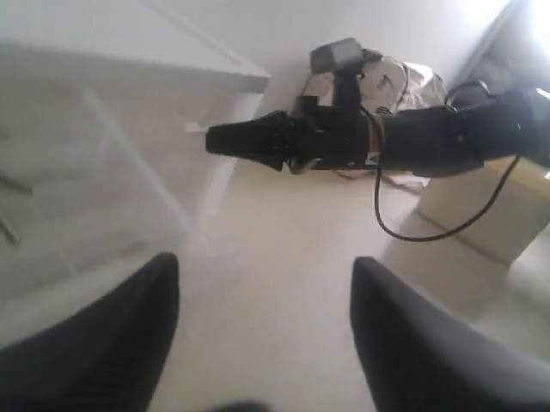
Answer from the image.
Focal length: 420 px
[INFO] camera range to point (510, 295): 735 mm
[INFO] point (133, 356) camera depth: 73 mm
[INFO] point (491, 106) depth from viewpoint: 403 mm
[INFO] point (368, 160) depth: 391 mm
